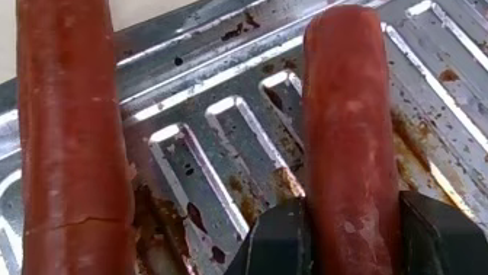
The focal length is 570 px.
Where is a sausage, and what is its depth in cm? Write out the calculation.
Pixel: (77, 272)
Opposite edges: (23, 194), (131, 194)
Span in the image = 131 - 23 = 108 px
Actual span ≈ 1.8 cm
Depth = focal length · actual span / span in the image = 570 · 1.8 / 108 = 9.5 cm
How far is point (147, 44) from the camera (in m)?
0.122
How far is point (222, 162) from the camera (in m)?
0.115
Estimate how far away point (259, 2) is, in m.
0.129
